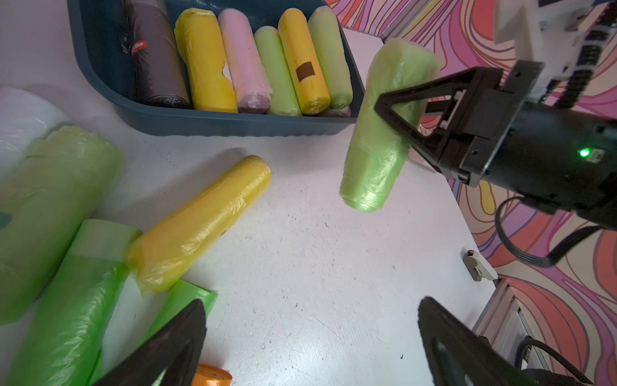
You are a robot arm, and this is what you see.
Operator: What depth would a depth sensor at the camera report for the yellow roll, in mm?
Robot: 204
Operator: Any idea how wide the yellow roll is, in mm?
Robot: 45
